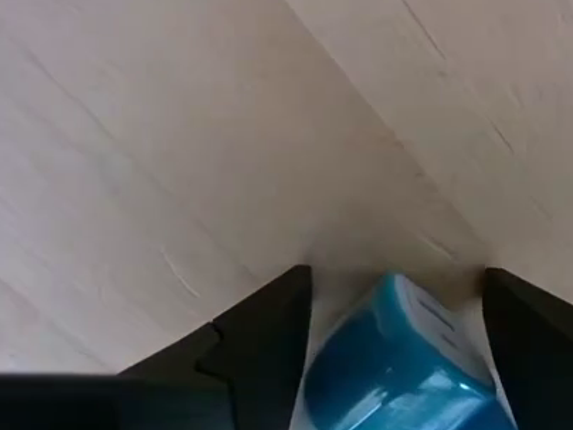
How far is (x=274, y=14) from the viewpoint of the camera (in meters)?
0.090

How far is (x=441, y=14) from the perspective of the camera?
0.281 ft

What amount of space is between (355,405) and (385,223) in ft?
0.126

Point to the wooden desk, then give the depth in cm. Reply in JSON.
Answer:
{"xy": [108, 131], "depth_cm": 10.3}

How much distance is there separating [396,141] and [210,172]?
41mm

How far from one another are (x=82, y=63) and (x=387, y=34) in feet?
0.203

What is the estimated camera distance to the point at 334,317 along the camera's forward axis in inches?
4.37

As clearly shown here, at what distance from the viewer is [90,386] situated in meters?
0.038

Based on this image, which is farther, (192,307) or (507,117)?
(192,307)

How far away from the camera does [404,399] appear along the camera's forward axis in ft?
0.285

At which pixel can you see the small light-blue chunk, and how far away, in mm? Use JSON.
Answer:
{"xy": [395, 371], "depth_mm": 87}

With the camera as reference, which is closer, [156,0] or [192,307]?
[156,0]

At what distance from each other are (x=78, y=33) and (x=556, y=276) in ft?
0.380

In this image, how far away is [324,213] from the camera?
0.102 meters

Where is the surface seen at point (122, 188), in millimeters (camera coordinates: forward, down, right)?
(107, -6, -35)

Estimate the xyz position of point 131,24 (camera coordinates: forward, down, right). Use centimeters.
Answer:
(9.5, -3.8, -3.0)

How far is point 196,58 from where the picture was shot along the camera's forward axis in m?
0.095

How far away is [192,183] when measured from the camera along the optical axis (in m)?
0.104
